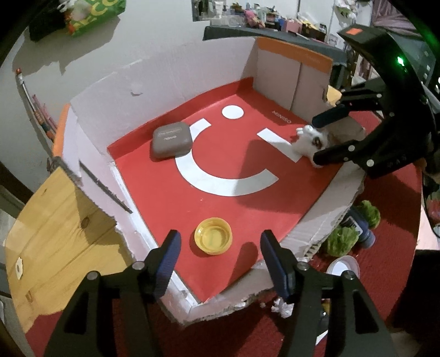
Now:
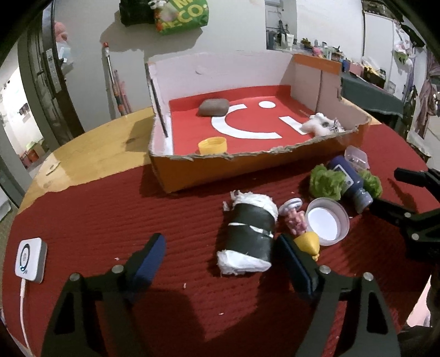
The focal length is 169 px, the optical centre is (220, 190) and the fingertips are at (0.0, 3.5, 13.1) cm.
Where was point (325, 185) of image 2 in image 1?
[341, 248]
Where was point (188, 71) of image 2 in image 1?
[120, 96]
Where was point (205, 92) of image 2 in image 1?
[152, 118]
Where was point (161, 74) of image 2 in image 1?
[85, 115]
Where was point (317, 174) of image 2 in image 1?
[334, 239]
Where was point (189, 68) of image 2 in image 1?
[121, 91]
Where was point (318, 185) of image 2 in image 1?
[336, 250]
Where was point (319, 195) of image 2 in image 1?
[336, 256]
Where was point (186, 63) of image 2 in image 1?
[115, 85]
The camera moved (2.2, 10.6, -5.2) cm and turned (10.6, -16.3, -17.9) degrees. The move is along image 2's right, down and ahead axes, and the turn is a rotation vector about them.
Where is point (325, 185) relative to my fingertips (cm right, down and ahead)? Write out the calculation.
In image 1: (341, 248)
Lens distortion: too large to triangulate
Depth by eye ≈ 12.0 cm
Right of the camera ≈ 8.7 cm
Down from the camera ≈ -0.4 cm
From the fingertips = (right, down, depth) − fingertips = (8.7, -0.4, 12.0) − (0.0, 3.5, 13.1) = (8.7, -3.9, -1.1) cm
Between the fingers? no
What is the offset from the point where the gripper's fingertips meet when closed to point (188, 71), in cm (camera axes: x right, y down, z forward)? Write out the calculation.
In image 1: (120, 96)
Lens distortion: too large to triangulate
Depth by eye ≈ 22.8 cm
Right of the camera ≈ -5.4 cm
Down from the camera ≈ -19.9 cm
From the fingertips = (right, down, depth) − fingertips = (-5.4, -19.9, 22.8) − (0.0, 3.5, 13.1) = (-5.4, -23.4, 9.7) cm
Between the fingers? no
